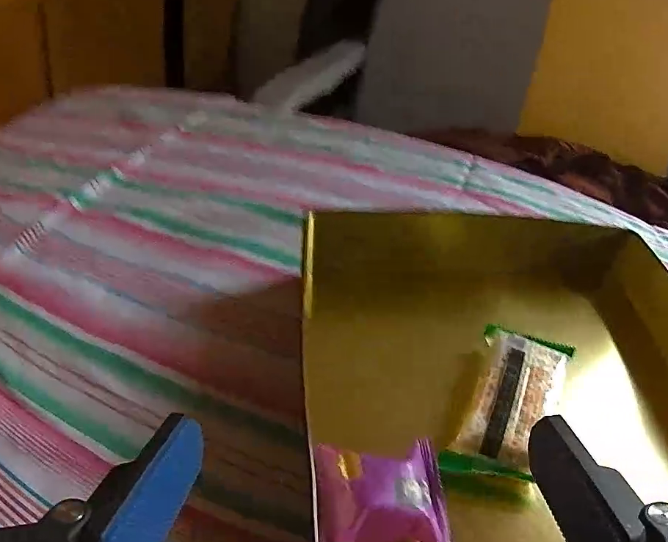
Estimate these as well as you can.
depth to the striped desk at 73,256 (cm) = 32
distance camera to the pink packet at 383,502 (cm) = 17
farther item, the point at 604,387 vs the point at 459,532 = point at 604,387
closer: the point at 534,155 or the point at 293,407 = point at 293,407
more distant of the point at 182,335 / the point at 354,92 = point at 354,92
